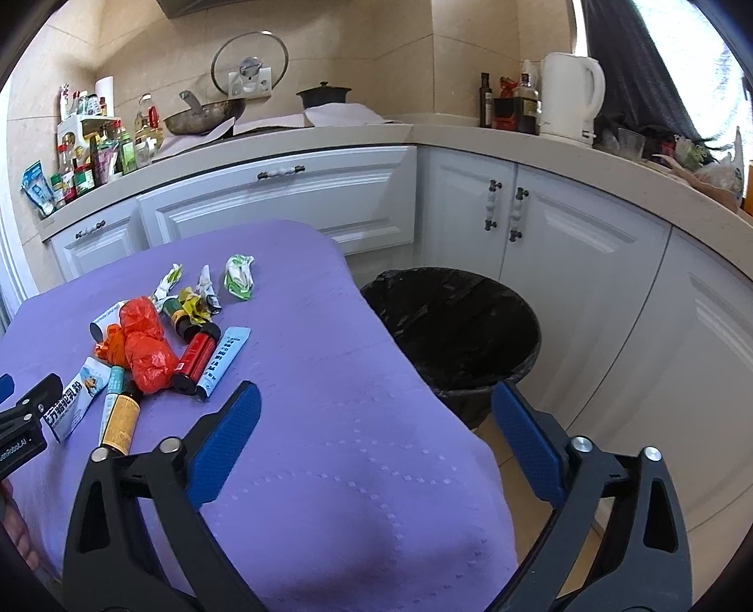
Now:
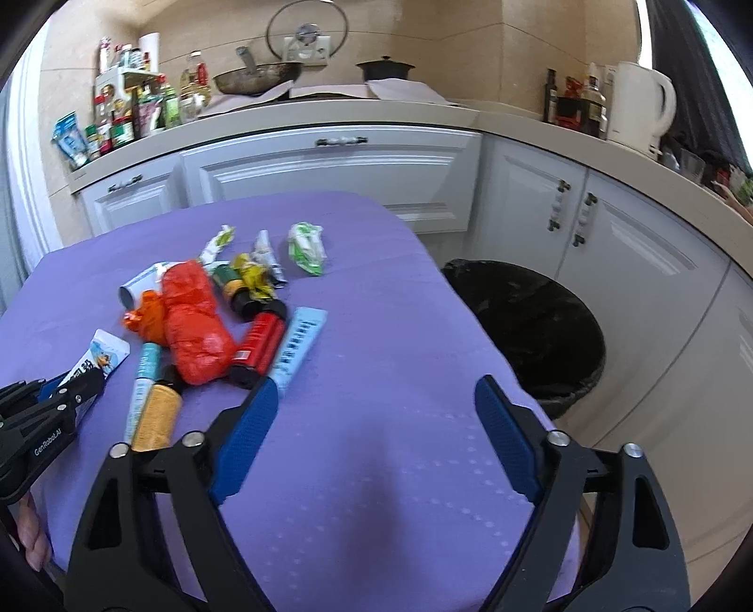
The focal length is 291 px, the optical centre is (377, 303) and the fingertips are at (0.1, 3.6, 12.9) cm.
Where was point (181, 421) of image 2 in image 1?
[140, 424]
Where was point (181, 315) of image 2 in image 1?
[134, 340]
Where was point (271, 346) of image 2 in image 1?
[203, 358]
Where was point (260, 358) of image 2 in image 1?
[193, 368]
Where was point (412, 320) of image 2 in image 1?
[319, 328]
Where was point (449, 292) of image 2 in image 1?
[358, 301]
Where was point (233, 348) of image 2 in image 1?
[174, 362]
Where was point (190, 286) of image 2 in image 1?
[140, 317]
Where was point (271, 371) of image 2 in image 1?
[202, 377]
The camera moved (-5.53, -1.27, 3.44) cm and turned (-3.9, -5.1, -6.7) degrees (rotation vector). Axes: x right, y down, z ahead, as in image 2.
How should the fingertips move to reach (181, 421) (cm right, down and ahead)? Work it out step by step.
Match in image 1: (140, 424)
Lens distortion: too large to triangulate
Depth by eye ≈ 14.0 cm
Right of the camera ≈ -12.2 cm
Down from the camera ≈ 7.4 cm
From the fingertips = (right, down, depth) - fingertips = (-12.2, 7.4, 14.0) - (0.1, 3.6, 12.9) = (-12.3, 3.8, 1.1) cm
Would closing now pinch that exact spot? no
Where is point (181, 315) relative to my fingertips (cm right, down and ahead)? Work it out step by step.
Match in image 1: (134, 340)
Lens distortion: large, but it mostly cancels out here
With the camera's turn undone = (134, 340) rotated by (3.9, 5.1, 6.7) degrees = (174, 293)
Parallax in y = 293 - 315 = -22 px
Pixels from centre = 293 - 303 = -10 px
Depth = (focal length · move down - pixels from centre · move ahead) / parallax = (291 · (-1.27) - (-10) · 3.44) / (-22) = (-369.57 - (-34.4)) / (-22) = -335.17 / (-22) = 15.2 cm
Right of the camera ≈ -12.3 cm
Down from the camera ≈ 0.7 cm
From the fingertips = (right, down, depth) - fingertips = (-12.3, 0.7, 15.2) - (0.1, 3.6, 12.9) = (-12.4, -2.9, 2.3) cm
Would closing now pinch that exact spot? no
